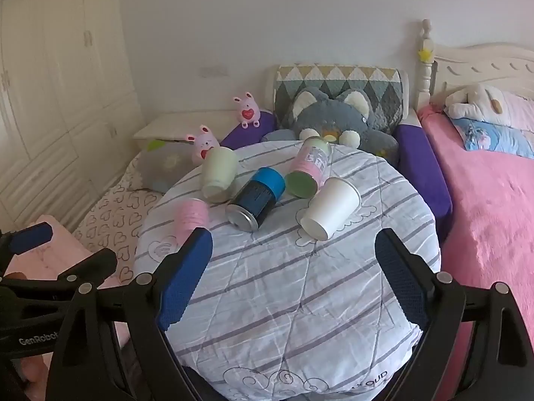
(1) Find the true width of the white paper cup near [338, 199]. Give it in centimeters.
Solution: ~6.1 cm
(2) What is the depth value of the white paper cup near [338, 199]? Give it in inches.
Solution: ~13.8 in
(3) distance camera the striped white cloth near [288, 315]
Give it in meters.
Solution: ~0.257 m
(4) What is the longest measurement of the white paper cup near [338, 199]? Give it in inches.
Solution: ~4.1 in
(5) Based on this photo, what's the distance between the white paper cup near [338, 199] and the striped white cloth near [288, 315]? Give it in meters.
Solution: ~0.185 m
